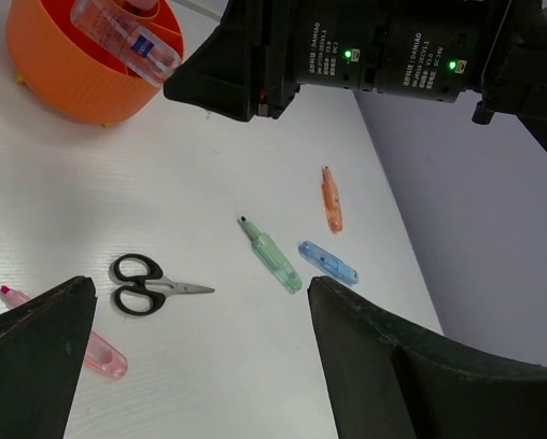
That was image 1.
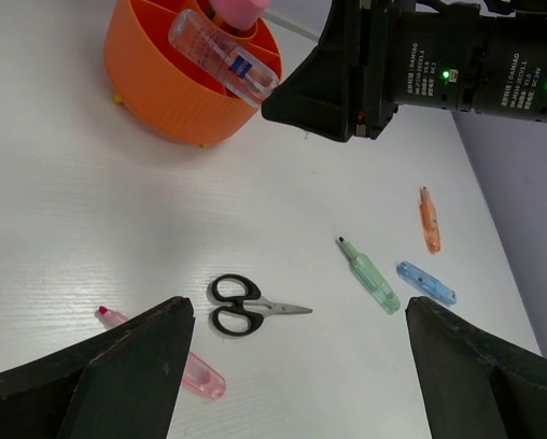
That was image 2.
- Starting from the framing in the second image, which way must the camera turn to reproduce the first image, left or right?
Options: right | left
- right
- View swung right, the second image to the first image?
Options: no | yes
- yes
